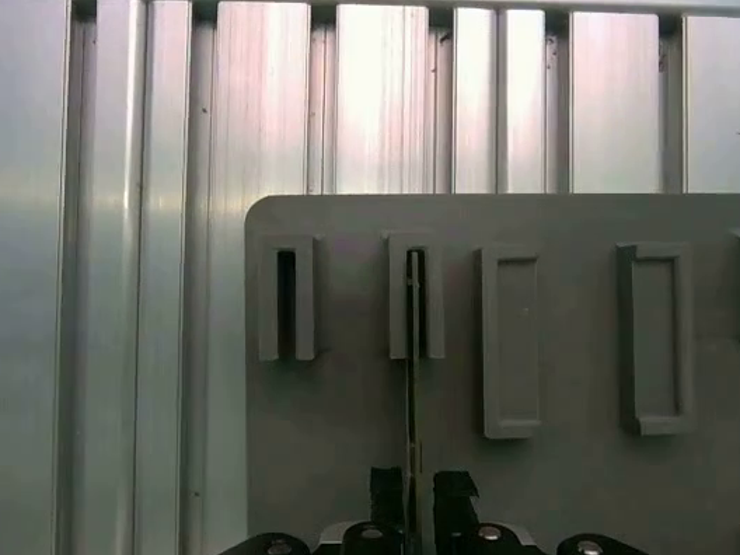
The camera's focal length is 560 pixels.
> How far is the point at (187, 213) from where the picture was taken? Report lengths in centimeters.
around 18.4 cm
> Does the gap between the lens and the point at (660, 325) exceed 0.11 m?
yes
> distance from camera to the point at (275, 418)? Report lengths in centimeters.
around 17.6 cm
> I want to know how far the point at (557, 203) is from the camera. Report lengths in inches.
around 7.0 in
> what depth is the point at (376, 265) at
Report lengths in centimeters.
around 17.6 cm
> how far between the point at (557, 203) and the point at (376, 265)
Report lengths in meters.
around 0.061 m
